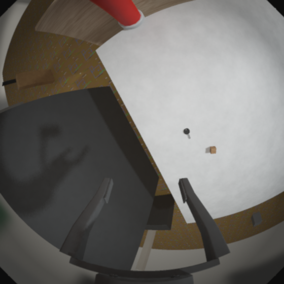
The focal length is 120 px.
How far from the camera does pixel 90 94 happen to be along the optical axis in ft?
2.430

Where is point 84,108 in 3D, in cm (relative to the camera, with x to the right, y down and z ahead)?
(-36.6, -21.1, 66.5)

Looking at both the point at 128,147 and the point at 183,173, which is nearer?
the point at 183,173

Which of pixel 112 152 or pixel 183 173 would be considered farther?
pixel 112 152

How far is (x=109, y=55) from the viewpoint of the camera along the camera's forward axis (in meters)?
0.334

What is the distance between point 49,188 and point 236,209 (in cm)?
101.8

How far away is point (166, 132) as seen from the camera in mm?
413

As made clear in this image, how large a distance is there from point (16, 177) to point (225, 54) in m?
0.831

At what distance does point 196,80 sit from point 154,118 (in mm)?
195

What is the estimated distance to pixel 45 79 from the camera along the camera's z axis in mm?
990

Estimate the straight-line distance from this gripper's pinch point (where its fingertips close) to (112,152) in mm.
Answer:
690

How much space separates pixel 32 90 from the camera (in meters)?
1.331

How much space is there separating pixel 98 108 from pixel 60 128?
1.198ft

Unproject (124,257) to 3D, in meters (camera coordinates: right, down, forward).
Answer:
(-0.113, 0.743, 0.490)

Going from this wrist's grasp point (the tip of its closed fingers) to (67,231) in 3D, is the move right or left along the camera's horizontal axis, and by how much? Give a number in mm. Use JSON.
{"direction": "left", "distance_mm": 325}

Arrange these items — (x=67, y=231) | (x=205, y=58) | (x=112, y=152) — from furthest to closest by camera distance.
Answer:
(x=112, y=152), (x=67, y=231), (x=205, y=58)

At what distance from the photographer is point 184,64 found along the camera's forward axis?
0.953ft

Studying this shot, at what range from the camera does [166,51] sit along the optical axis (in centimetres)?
28.7

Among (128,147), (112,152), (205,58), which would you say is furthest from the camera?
(128,147)

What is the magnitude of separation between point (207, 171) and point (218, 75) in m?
0.370

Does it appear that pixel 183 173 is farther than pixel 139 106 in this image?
Yes

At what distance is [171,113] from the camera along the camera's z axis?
14.84 inches

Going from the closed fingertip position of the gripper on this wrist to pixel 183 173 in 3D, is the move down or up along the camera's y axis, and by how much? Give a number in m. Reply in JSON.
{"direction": "down", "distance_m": 0.091}

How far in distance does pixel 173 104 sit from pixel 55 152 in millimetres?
527

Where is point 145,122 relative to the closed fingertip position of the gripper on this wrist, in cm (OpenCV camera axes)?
(0.9, -11.4, 29.0)

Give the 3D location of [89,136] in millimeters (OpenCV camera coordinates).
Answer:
(-310, -31, 647)

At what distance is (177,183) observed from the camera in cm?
50.6
